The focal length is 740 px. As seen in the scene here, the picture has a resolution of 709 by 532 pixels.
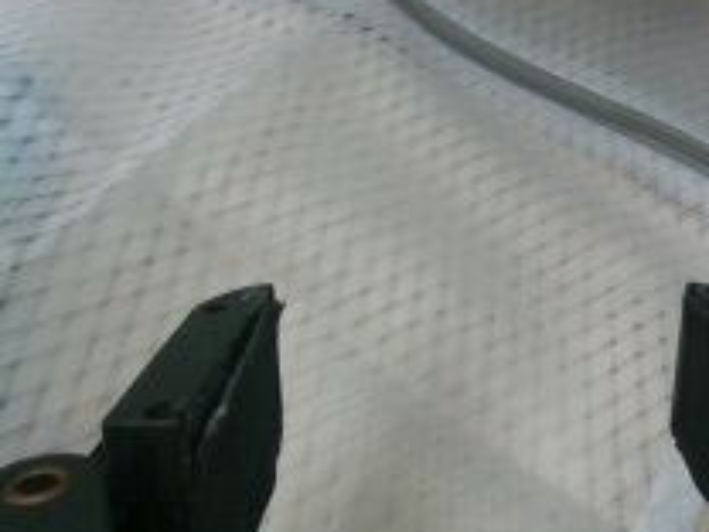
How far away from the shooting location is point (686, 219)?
0.661ft

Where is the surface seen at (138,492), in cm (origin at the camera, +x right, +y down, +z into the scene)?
(-2.0, 2.1, 7.0)

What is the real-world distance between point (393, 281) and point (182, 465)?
119 millimetres

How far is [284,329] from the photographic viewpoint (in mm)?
174

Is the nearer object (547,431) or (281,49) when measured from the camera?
(547,431)

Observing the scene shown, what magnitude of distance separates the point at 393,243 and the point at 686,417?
0.106 meters

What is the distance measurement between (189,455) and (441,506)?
96 mm

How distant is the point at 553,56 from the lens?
0.235m

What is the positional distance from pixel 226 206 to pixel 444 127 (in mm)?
68

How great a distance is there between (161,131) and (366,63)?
0.065 metres

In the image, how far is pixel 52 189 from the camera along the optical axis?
18.7cm

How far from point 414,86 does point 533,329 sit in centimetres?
8.6

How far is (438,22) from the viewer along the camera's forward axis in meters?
0.239

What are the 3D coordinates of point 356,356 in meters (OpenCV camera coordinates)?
(0.001, 0.021, 0.172)

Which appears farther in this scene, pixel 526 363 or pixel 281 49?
pixel 281 49

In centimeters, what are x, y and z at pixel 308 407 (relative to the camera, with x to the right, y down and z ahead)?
(-1.0, 3.1, 16.4)

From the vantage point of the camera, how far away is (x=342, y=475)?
0.156 meters

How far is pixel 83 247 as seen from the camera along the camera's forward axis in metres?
0.179

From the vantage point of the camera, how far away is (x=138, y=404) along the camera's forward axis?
7.3cm

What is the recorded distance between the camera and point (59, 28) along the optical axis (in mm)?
228
